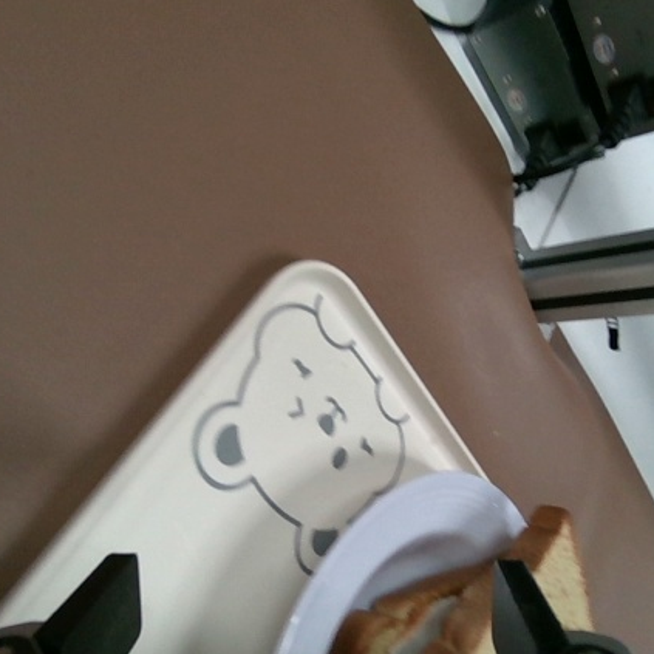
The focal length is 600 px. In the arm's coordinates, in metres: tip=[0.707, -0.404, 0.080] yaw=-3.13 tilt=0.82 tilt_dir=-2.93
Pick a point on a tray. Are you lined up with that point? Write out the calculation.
Tray: at (167, 500)
Where the gripper would land, going straight down: (164, 544)
Gap right in the picture ≈ 0.001 m
Gap up in the picture ≈ 0.016 m
Picture right, in the arm's axes = (cos(yaw), sin(yaw)) = (cos(-3.13), sin(-3.13)) = (-1.000, -0.012)
Picture up, in the arm's axes = (-sin(yaw), cos(yaw)) = (0.012, -1.000)
Move = gap right · picture right + gap up · picture up = 0.001 · (-1.000, -0.012) + 0.016 · (0.012, -1.000) = (-0.001, -0.016) m
Target = tip + move = (0.707, -0.404) + (-0.001, -0.016) = (0.706, -0.420) m
Distance to move = √((-0.001)² + (-0.016)²) = 0.016 m
Lined up (within 0.02 m)? 0.016 < 0.02, so yes
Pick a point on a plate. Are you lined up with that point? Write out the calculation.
Plate: at (429, 521)
Where the gripper would land, going straight down: (164, 544)
Gap right in the picture ≈ 0.123 m
Gap up in the picture ≈ -0.007 m (measured parallel to the ground, though from here the point appears above the landing spot)
Picture right, in the arm's axes = (cos(yaw), sin(yaw)) = (cos(-3.13), sin(-3.13)) = (-1.000, -0.012)
Picture up, in the arm's axes = (-sin(yaw), cos(yaw)) = (0.012, -1.000)
Move = gap right · picture right + gap up · picture up = 0.123 · (-1.000, -0.012) + (-0.007) · (0.012, -1.000) = (-0.123, 0.006) m
Target = tip + move = (0.707, -0.404) + (-0.123, 0.006) = (0.584, -0.398) m
Distance to move = √((-0.123)² + 0.006²) = 0.123 m
Lined up (within 0.02 m)? 0.123 ≥ 0.02, so no
